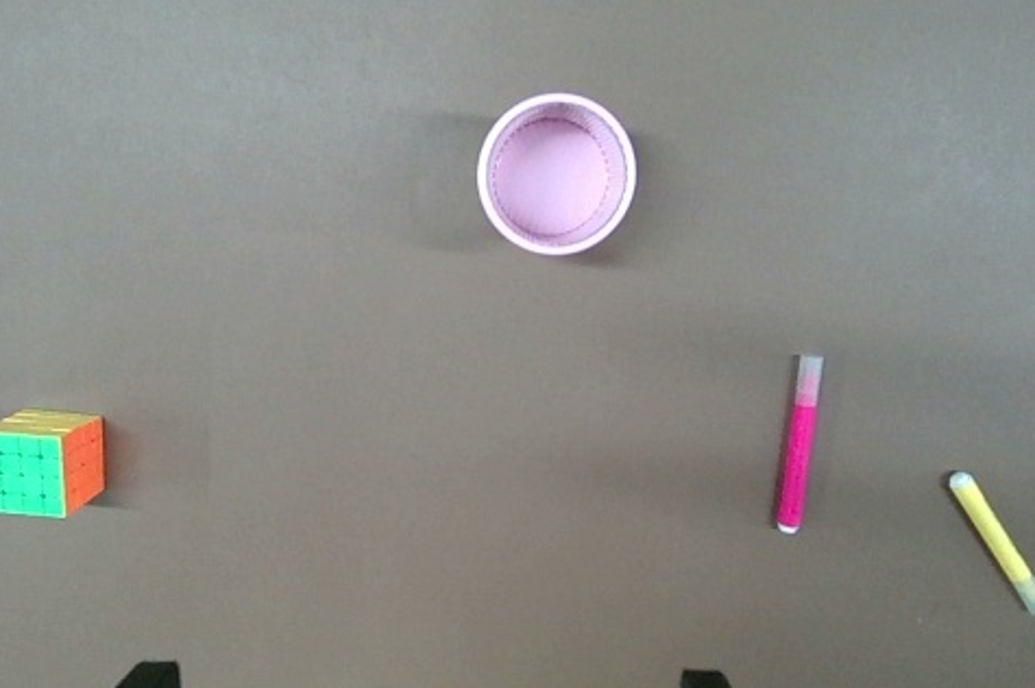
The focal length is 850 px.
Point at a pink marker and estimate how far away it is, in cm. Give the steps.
Location: (809, 369)
Opposite edges: (788, 532), (811, 355)
Size in pixels = sqrt((811 - 788)**2 + (532 - 355)**2) = 178 px
Actual size ~ 13.1 cm
Distance = focal length * actual size / size in pixels = 850 * 13.1 / 178 = 62.6 cm
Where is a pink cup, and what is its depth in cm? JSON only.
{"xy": [556, 164], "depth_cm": 56.6}
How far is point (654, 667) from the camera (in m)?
0.661
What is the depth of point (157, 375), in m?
0.620
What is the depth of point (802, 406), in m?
0.596
